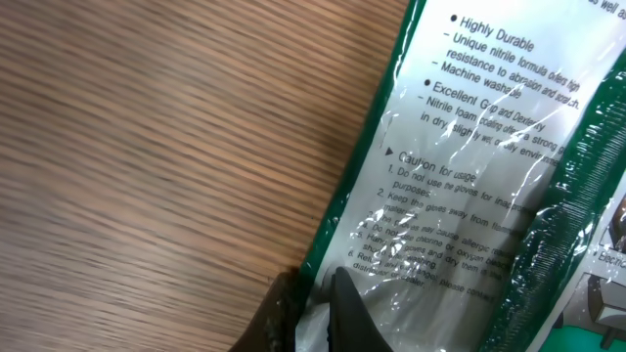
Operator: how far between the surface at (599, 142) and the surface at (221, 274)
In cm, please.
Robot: 12.3
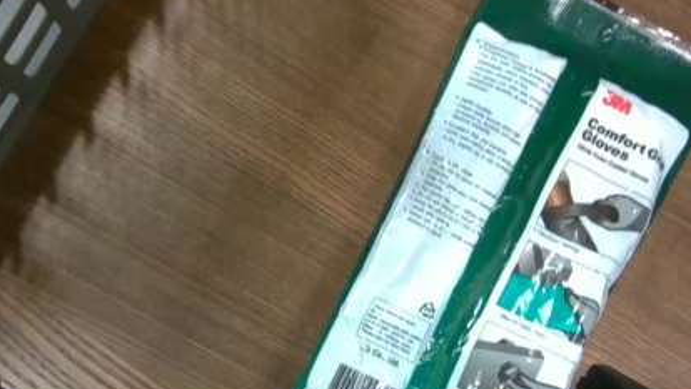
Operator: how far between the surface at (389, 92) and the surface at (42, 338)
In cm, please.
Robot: 22.5
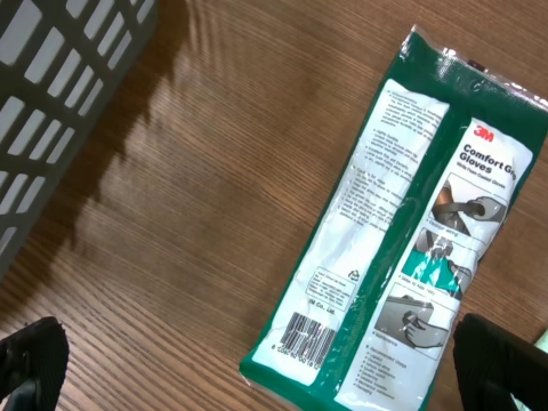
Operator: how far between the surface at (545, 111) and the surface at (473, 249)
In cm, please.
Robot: 13.3
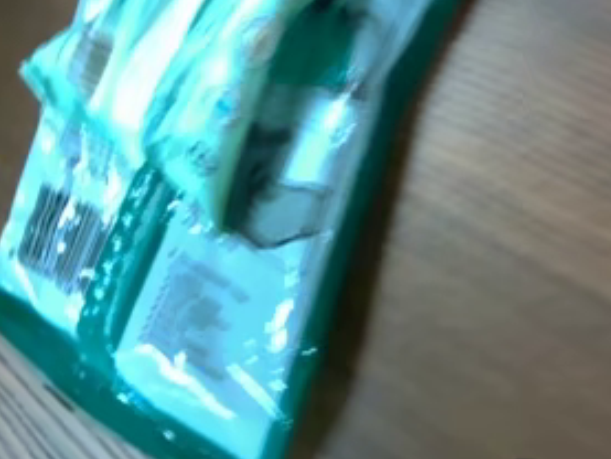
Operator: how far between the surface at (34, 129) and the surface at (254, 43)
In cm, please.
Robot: 13.8
